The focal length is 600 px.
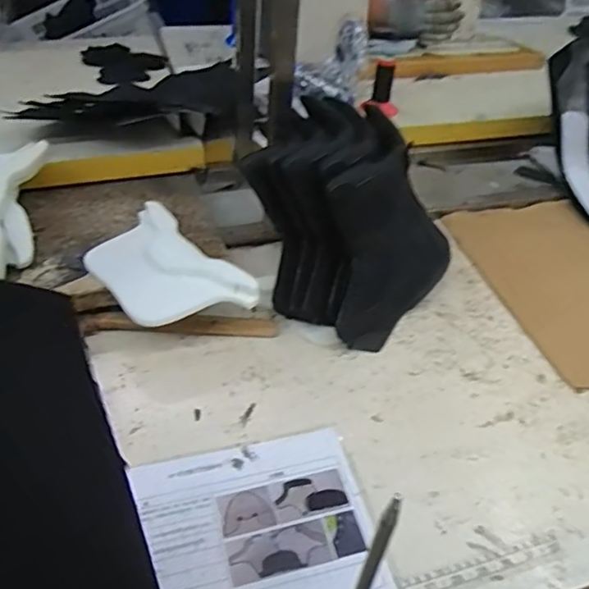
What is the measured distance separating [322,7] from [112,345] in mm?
742

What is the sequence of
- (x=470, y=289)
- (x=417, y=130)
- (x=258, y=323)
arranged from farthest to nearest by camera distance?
(x=417, y=130), (x=470, y=289), (x=258, y=323)

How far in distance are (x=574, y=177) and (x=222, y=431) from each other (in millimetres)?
697

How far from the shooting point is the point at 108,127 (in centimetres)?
88.7

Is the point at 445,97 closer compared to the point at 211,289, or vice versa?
the point at 211,289

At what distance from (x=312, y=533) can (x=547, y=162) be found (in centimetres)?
81.6

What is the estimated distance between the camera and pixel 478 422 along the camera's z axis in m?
0.635

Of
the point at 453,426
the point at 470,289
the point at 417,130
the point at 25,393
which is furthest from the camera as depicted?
the point at 417,130

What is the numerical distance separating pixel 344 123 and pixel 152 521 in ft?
1.604

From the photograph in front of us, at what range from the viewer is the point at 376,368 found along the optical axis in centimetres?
68.3

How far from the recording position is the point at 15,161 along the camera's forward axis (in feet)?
2.411

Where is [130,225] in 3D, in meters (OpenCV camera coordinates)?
(-0.211, -0.089, 0.767)

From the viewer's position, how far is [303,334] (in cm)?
70.6

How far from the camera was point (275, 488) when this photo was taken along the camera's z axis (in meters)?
0.565

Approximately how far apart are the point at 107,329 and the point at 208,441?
0.628 feet

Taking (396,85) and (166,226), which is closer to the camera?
(166,226)

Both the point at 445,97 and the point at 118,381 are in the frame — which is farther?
the point at 445,97

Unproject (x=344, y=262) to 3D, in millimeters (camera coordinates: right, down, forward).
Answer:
(59, -37, 695)

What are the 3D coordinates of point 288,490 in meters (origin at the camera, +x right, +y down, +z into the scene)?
(-0.006, 0.185, 0.565)

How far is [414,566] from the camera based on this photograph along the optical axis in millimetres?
520

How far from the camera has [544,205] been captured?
3.097ft

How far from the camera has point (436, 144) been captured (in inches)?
41.24

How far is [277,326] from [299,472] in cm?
19.3
